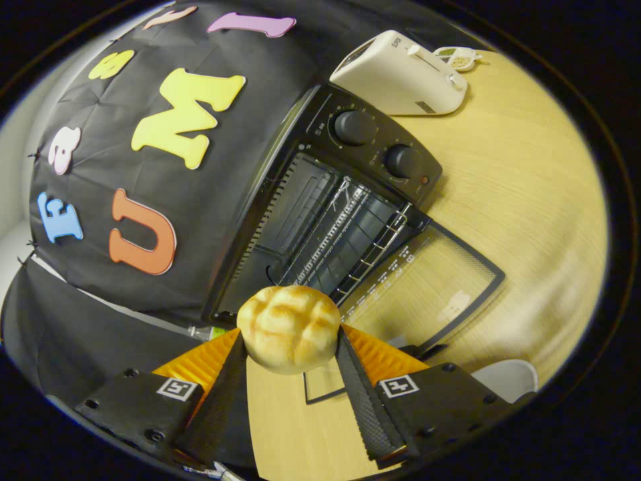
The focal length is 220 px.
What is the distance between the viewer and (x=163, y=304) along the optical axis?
0.653 metres

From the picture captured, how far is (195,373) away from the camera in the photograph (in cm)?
7.2

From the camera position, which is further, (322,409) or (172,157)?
(172,157)

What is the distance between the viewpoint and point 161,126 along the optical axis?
429mm

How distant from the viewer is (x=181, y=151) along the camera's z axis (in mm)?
472

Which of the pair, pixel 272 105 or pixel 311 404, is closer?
pixel 311 404

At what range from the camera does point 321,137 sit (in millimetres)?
154

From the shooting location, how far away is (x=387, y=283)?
0.913ft

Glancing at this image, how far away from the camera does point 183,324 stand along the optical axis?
71.7cm

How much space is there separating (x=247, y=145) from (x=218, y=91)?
0.745ft

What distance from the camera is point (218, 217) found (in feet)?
1.826

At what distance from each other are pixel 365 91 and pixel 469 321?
0.409 metres

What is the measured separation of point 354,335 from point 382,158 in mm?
166

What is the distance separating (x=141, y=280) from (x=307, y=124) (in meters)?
0.832

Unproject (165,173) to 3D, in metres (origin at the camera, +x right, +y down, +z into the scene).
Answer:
(-0.434, -0.232, 0.487)

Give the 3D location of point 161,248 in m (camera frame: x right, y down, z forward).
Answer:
(-0.505, 0.026, 0.569)

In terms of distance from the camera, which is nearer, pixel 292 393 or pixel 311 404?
pixel 311 404
